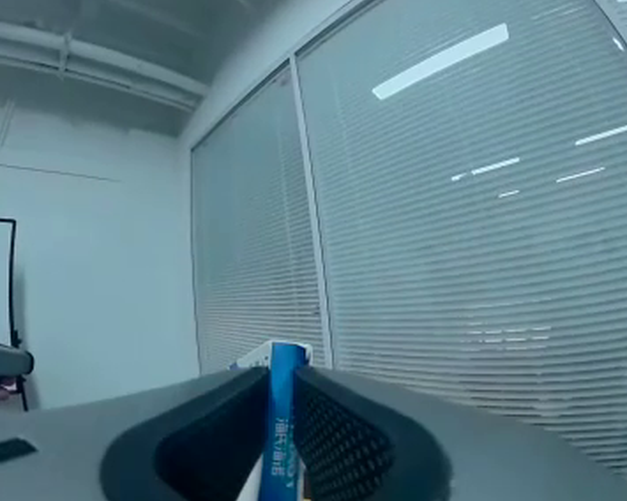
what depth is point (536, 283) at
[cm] 57.8
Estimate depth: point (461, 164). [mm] 703
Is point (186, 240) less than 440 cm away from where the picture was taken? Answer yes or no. yes
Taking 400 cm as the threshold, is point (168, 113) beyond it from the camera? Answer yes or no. no
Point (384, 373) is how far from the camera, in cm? 84.4
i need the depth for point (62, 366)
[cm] 119.0
